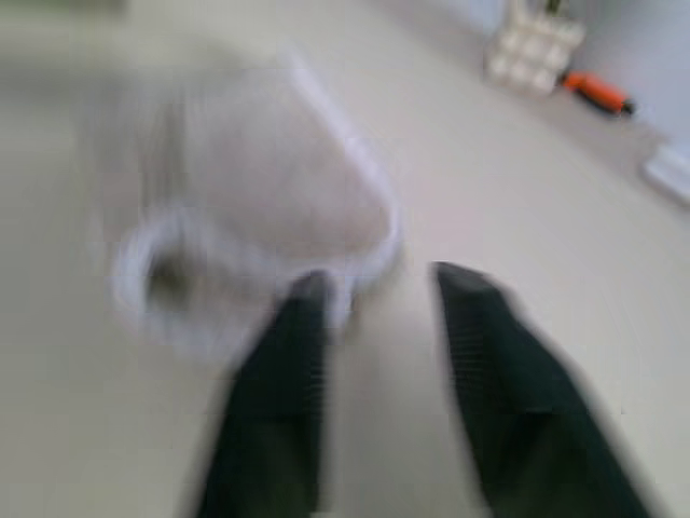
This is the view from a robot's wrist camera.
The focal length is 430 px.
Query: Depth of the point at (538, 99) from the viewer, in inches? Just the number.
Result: 20.3
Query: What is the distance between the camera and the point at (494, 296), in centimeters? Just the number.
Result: 7.9
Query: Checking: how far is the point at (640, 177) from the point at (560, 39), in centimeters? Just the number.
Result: 17.9
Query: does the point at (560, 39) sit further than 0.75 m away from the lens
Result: No.
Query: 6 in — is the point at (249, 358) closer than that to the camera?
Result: Yes.
